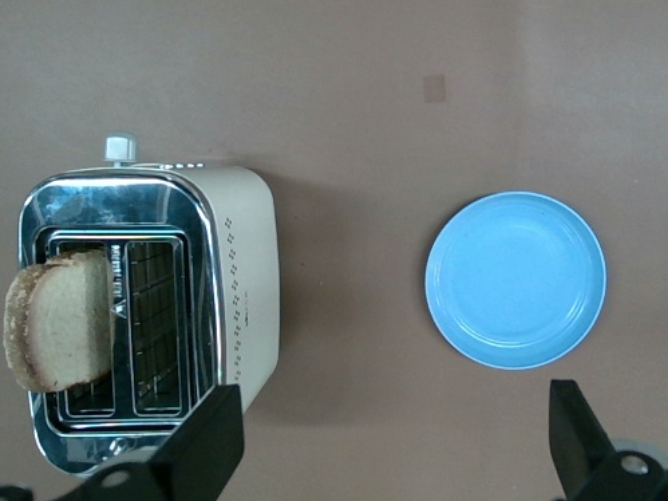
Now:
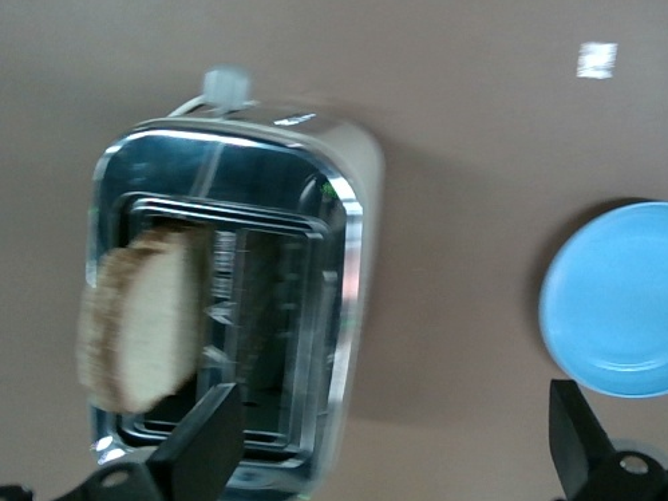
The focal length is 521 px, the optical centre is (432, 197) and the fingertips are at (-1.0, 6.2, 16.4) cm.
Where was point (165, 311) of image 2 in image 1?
[74, 312]
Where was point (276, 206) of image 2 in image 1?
[148, 222]
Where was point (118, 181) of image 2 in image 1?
[33, 220]
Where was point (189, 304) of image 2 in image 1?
[96, 309]
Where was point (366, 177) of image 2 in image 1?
[237, 200]
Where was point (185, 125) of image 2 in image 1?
[79, 174]
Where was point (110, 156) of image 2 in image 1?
[27, 202]
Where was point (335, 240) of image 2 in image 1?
[195, 241]
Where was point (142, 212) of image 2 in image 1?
[54, 241]
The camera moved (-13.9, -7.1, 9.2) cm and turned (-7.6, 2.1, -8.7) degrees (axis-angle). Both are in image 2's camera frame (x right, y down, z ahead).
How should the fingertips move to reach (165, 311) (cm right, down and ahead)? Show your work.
Same point in image 1: (74, 312)
Lens distortion: small
With the camera's turn undone = (74, 312) rotated by (7.6, -2.1, 8.7) degrees = (42, 186)
Parallax in y = 186 - 311 = -125 px
Pixels from centre = 186 - 197 = -11 px
Depth = (focal length × move down - pixels from centre × move ahead) / parallax = (521 × (-7.1) - (-11) × 9.2) / (-125) = (-3699.1 - (-101.2)) / (-125) = -3597.9 / (-125) = 28.8 cm
Right of the camera ≈ -15.0 cm
Down from the camera ≈ 6.4 cm
From the fingertips = (right, down, depth) - fingertips = (-15.0, 6.4, 28.8) - (-1.0, 6.2, 16.4) = (-14.0, 0.2, 12.4) cm
Between the fingers? no
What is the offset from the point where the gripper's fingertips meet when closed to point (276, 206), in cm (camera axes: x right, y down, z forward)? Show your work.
Same point in image 1: (148, 222)
Lens distortion: small
With the camera's turn undone = (148, 222) rotated by (7.6, -2.1, 8.7) degrees = (125, 107)
Parallax in x = 125 - 276 = -151 px
Pixels from centre = 125 - 432 = -307 px
Depth = (focal length × move right - pixels from centre × move ahead) / parallax = (521 × (-13.9) - (-307) × 9.2) / (-151) = (-7241.9 - (-2824.4)) / (-151) = -4417.5 / (-151) = 29.3 cm
Right of the camera = (x - centre x) × depth / focal length = (276 - 432) × 29.3 / 521 = -8.8 cm
Down from the camera = (y - centre y) × depth / focal length = (206 - 197) × 29.3 / 521 = 0.5 cm
From the fingertips = (right, down, depth) - fingertips = (-8.8, 0.5, 29.3) - (-1.0, 6.2, 16.4) = (-7.8, -5.7, 12.9) cm
Between the fingers? no
